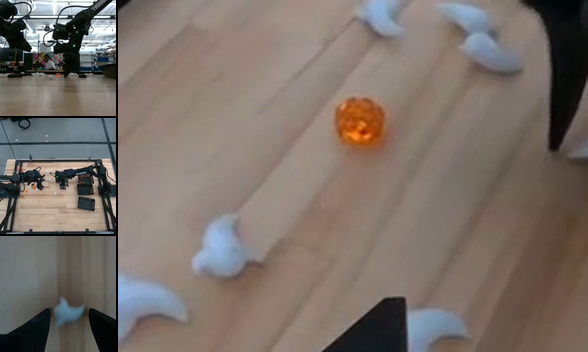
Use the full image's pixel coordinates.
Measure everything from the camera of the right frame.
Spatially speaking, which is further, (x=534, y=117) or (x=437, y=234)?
(x=534, y=117)

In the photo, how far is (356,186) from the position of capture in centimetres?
27.7

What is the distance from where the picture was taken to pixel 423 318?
230mm

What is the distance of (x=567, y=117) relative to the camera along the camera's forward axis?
0.891ft

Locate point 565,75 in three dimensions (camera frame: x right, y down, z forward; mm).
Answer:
(91, -43, 257)

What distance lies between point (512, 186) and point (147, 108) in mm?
174

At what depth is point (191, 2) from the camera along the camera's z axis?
0.364 m

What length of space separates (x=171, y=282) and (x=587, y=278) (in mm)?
164

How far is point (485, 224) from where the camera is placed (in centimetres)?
26.0

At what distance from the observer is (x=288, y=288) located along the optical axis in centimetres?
24.8

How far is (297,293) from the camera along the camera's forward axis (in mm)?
246

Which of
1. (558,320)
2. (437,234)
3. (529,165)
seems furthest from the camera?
(529,165)

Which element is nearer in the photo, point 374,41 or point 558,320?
point 558,320

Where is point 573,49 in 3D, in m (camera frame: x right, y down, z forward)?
(0.090, -0.053, 0.247)

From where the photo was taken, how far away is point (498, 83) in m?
0.314

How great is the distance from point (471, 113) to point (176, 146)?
0.136 meters

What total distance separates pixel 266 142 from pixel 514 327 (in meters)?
0.141

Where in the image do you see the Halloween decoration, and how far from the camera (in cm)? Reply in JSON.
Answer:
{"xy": [144, 301], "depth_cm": 24.3}
